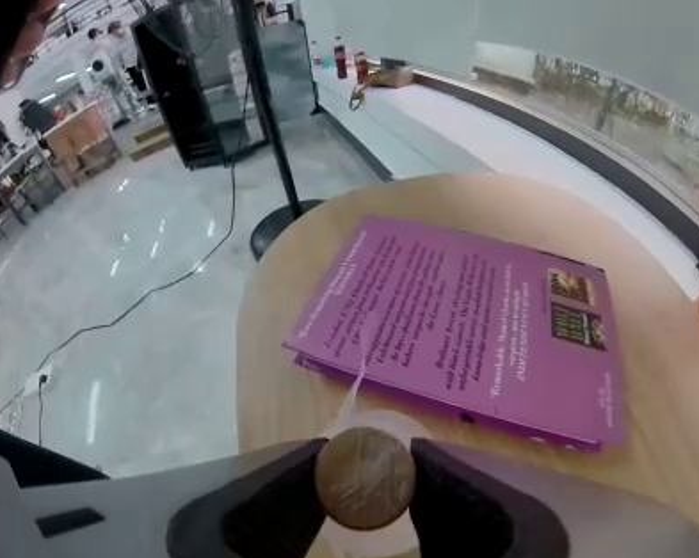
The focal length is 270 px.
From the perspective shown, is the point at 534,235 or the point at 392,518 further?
the point at 534,235

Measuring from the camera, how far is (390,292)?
20.3 cm

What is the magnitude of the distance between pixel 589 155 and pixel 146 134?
3500 millimetres

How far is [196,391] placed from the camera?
26.74 inches

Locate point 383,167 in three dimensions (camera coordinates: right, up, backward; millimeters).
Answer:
(152, 524, -1225)

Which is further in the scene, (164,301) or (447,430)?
(164,301)

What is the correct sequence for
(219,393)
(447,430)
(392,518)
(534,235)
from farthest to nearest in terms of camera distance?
(219,393) > (534,235) > (447,430) > (392,518)

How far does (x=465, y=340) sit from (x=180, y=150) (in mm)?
2137

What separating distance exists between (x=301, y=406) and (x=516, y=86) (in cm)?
112.1

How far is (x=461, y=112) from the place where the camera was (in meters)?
0.800

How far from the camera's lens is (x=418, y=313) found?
0.614ft

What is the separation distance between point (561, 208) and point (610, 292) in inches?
5.82

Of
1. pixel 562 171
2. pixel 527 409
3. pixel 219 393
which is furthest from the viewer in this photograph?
pixel 219 393

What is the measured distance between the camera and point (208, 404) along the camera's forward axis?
0.651m

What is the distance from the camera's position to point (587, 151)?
0.512 metres

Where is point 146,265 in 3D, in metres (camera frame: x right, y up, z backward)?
(-0.931, 0.079, -1.100)

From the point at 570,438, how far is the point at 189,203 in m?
1.741

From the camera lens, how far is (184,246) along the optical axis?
1144mm

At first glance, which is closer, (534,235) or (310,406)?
(310,406)

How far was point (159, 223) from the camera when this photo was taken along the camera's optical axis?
4.372 ft

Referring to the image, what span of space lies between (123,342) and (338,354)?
1.072 metres

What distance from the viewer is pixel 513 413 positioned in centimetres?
13.2

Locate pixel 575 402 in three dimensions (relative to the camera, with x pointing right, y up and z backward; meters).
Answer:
(0.143, -0.076, -0.126)
